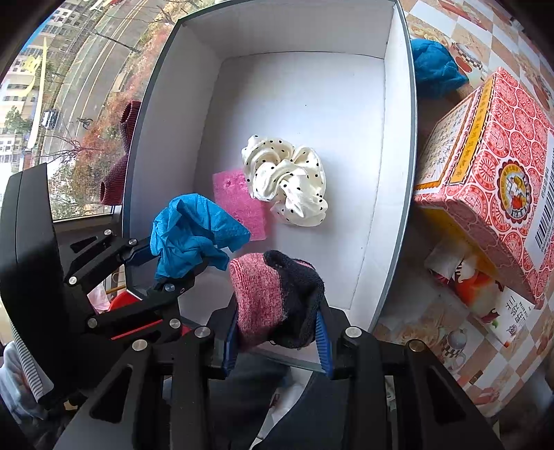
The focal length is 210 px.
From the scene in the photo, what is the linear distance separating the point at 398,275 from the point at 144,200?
23.4cm

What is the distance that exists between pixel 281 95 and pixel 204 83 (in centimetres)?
7.7

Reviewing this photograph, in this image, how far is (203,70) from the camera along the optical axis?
0.148 metres

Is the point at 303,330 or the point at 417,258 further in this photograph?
the point at 417,258

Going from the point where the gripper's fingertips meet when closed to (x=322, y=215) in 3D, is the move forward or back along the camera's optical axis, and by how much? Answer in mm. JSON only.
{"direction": "forward", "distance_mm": 31}

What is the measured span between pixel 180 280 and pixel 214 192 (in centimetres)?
9.6

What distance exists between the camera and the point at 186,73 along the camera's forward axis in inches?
5.17

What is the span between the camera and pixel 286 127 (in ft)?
0.583

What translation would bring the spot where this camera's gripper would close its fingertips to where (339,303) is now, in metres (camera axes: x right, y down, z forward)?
(0.056, 0.027, 0.061)

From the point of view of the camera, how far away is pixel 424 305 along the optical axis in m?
0.168

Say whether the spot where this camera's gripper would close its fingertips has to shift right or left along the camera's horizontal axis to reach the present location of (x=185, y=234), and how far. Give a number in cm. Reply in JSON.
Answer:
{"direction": "left", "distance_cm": 6.3}

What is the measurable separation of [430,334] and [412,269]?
8.5 cm

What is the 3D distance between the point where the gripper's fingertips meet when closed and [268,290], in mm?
43

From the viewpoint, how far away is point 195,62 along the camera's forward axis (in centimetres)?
13.3

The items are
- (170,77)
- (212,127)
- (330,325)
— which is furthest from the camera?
(212,127)

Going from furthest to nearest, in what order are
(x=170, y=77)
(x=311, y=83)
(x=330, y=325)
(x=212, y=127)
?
(x=212, y=127) > (x=311, y=83) > (x=170, y=77) > (x=330, y=325)

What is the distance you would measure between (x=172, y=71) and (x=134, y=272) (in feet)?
0.574

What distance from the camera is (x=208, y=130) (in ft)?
0.650

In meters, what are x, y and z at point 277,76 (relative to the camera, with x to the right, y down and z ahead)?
(-0.002, -0.160, 0.170)

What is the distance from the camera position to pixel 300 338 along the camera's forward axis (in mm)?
91

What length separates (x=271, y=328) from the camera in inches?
3.51

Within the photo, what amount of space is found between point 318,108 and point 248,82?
0.264 ft

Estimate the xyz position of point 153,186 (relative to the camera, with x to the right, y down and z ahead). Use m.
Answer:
(-0.108, -0.043, 0.157)

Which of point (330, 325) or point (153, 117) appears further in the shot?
point (153, 117)

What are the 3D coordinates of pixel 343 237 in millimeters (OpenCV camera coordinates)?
(55, 1, 179)

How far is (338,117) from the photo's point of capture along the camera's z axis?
16.3 cm
